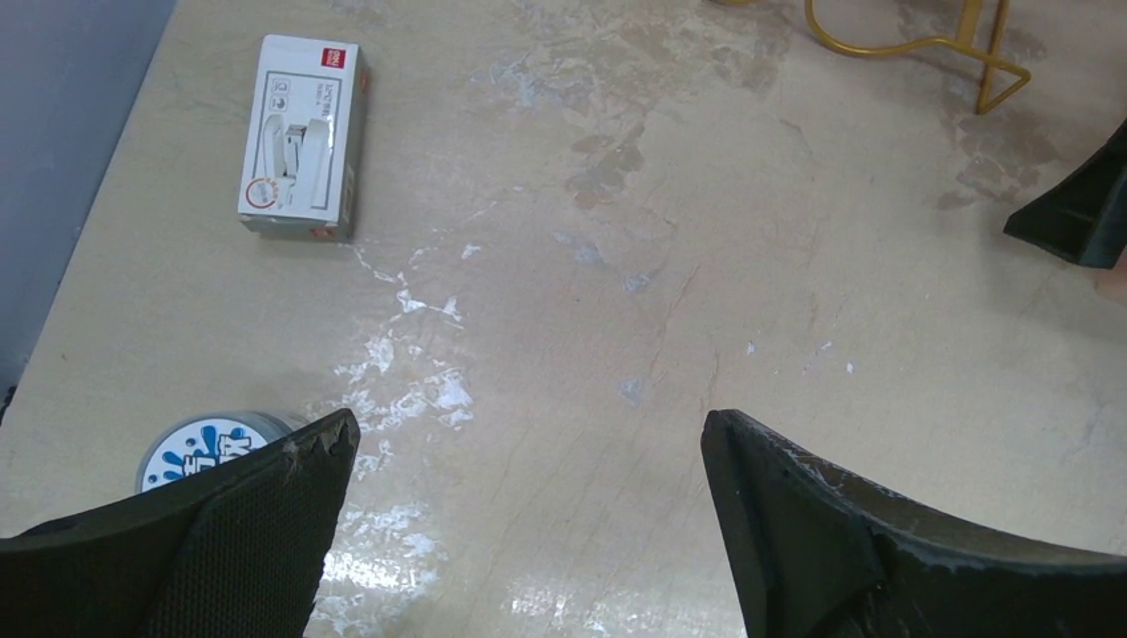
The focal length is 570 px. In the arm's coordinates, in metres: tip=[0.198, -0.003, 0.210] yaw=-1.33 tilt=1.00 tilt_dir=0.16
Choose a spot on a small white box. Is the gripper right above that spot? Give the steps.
Small white box: pixel (311, 89)
Where the gripper would land: (513, 420)
Error right in the image ≈ -0.120 m
Error up in the image ≈ 0.184 m
Image right, in the arm's axes = (cos(yaw), sin(yaw)) = (cos(-1.33), sin(-1.33)) = (0.238, -0.971)
Image up, in the arm's axes = (-sin(yaw), cos(yaw)) = (0.971, 0.238)
Move = error right × image right + error up × image up = -0.120 × (0.238, -0.971) + 0.184 × (0.971, 0.238) = (0.150, 0.160) m
New position = tip + move = (0.198, -0.003) + (0.150, 0.160) = (0.348, 0.157) m
Length of the move = √(0.150² + 0.160²) = 0.219 m
Lined up (within 0.02 m)? 0.219 ≥ 0.02, so no
